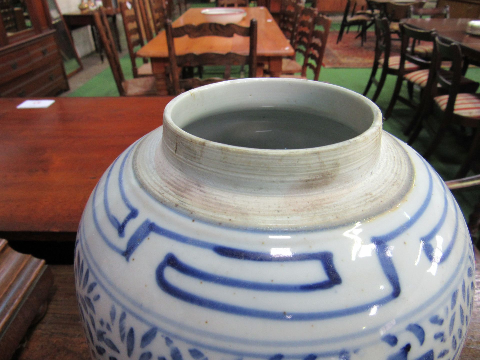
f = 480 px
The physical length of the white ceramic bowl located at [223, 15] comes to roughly thirty-one centimetres.
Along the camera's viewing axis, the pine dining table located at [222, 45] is two hundred ninety-two centimetres out.
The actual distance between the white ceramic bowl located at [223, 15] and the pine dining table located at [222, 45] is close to forty-six centimetres.
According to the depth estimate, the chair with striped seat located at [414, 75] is three hundred fifty-one centimetres from the camera.
